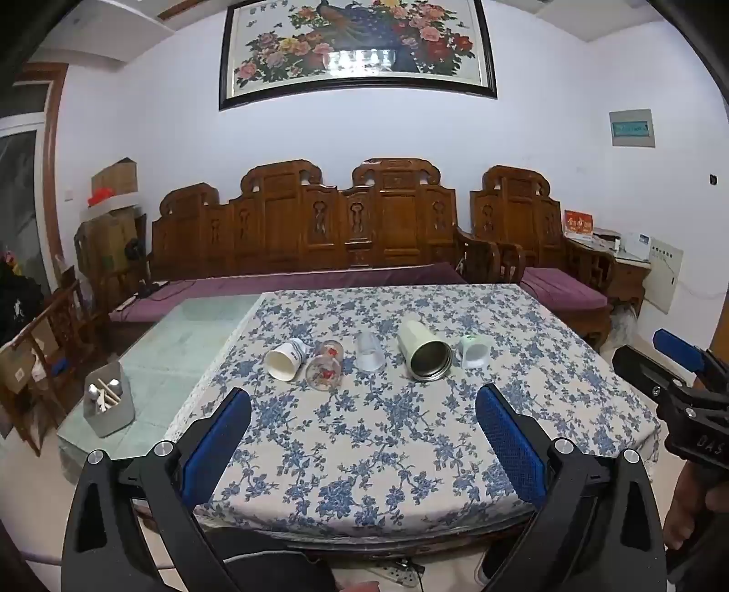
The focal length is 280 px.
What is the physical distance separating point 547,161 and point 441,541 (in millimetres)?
2100

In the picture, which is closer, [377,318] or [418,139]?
[377,318]

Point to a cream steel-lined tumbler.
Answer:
[425,351]

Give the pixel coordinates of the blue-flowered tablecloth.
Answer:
(387,433)

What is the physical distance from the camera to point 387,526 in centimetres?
28.8

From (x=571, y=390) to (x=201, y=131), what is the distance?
225.9 cm

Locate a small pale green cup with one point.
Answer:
(475, 352)

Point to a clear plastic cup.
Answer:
[370,352]

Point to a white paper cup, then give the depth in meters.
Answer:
(285,358), 0.534 meters

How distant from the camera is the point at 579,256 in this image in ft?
4.403

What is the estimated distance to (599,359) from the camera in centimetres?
52.2

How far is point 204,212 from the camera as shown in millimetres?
1564

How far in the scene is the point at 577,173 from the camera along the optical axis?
1.417 m

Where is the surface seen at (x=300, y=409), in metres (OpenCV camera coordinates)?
(-0.114, 0.181, 0.477)

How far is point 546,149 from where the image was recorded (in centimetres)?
138.6

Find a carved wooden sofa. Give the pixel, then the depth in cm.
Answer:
(319, 228), 158.9 cm

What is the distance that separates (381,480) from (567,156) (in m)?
2.218

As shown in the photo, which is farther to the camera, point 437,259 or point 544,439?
point 437,259

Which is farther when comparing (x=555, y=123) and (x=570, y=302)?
(x=555, y=123)

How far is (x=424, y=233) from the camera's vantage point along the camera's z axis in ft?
5.199

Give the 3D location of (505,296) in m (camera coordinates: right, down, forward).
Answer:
(0.499, -0.044, 0.899)

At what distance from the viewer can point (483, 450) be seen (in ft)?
1.208

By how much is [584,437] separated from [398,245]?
1411 millimetres
